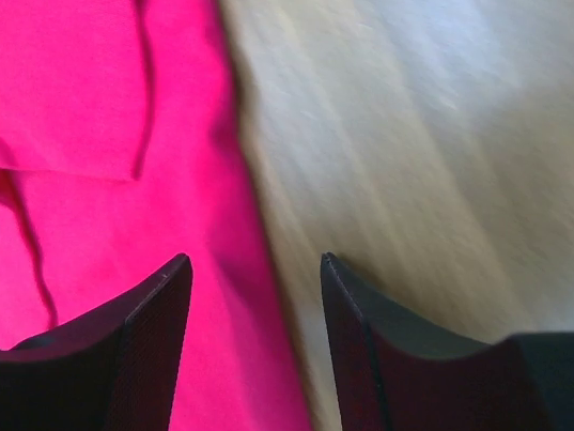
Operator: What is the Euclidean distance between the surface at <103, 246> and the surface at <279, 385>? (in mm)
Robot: I'd say 108 mm.
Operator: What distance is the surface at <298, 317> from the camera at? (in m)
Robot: 0.164 m or so.
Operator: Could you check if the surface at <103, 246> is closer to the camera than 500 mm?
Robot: yes
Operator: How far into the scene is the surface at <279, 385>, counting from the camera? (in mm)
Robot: I'd estimate 168 mm.
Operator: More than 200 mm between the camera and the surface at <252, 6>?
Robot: no
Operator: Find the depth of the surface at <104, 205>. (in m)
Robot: Around 0.196 m.
